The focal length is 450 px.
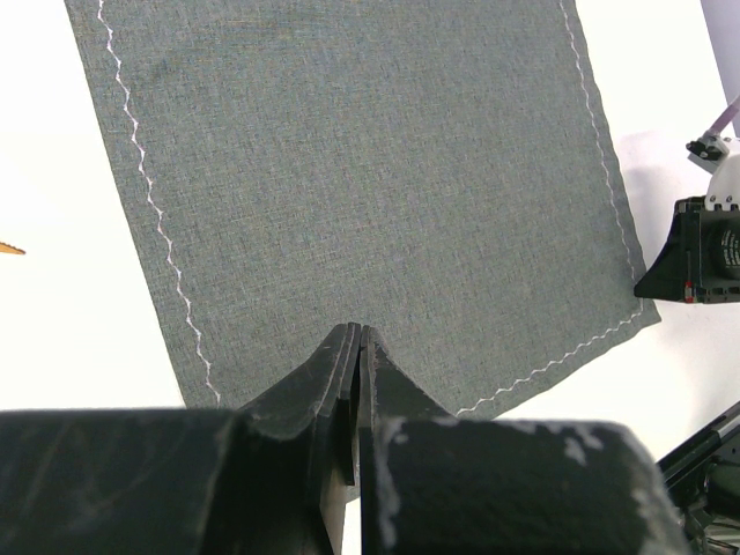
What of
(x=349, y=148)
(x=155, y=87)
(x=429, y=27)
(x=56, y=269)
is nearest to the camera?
(x=56, y=269)

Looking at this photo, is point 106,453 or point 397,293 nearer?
point 106,453

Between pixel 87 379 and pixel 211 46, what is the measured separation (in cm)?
25.4

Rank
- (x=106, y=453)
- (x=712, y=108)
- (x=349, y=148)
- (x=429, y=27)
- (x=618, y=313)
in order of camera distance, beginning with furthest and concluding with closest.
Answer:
(x=712, y=108), (x=618, y=313), (x=429, y=27), (x=349, y=148), (x=106, y=453)

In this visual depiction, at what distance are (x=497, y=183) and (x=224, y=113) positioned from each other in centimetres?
25.4

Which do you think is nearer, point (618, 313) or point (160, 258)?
point (160, 258)

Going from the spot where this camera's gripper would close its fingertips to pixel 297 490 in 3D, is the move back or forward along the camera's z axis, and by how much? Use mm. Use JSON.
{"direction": "back", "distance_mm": 95}

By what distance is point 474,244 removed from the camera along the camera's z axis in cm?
42.1

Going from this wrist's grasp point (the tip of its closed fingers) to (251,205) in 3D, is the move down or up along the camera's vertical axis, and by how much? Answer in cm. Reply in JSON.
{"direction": "up", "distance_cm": 7.4}

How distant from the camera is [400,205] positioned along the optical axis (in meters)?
0.39

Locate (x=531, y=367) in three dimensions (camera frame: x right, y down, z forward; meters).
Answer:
(0.151, 0.082, 0.436)

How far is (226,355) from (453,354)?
0.635ft

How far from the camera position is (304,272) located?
35.5 cm

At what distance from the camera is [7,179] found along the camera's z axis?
0.28m

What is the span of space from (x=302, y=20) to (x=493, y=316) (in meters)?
0.30

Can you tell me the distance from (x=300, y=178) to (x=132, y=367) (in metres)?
0.18

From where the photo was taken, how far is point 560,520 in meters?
0.03

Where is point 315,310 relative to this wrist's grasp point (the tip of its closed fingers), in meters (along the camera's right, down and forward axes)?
(-0.042, 0.006, 0.206)

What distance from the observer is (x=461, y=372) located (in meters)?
0.40

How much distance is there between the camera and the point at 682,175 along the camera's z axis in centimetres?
55.7

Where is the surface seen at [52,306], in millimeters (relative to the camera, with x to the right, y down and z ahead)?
(-207, 16, 287)

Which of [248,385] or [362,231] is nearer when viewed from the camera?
[248,385]

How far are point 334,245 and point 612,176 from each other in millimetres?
341

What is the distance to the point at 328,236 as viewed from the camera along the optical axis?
36.5 cm

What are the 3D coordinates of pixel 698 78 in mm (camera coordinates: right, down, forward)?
(427, -269, 590)

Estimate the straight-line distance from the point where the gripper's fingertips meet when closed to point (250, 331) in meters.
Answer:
0.21

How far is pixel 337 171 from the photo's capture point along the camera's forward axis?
37.2cm
